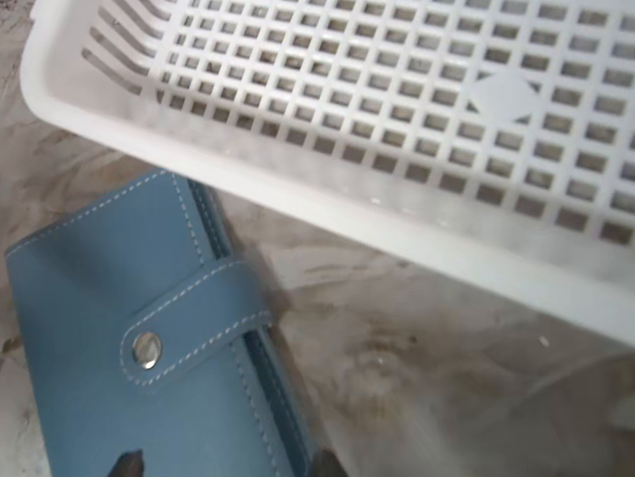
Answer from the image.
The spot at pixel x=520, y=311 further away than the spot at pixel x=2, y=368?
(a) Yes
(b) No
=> b
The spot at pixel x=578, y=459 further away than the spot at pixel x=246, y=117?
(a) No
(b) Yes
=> a
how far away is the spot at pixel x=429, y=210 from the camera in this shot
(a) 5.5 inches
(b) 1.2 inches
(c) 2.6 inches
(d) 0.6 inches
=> a
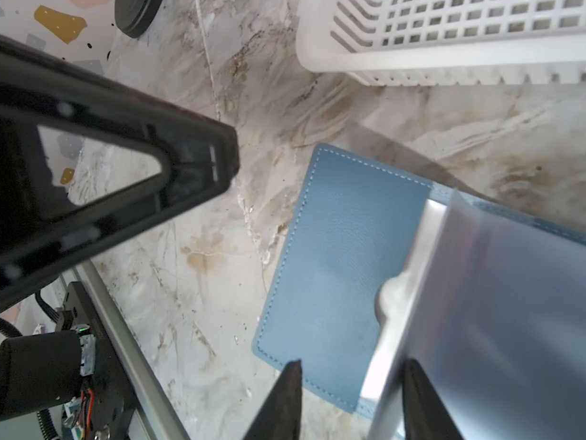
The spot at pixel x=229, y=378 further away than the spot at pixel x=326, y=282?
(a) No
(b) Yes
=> b
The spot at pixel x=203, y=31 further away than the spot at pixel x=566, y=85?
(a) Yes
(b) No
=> a
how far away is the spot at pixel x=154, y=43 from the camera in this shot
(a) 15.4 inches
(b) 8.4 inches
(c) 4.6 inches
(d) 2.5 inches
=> a
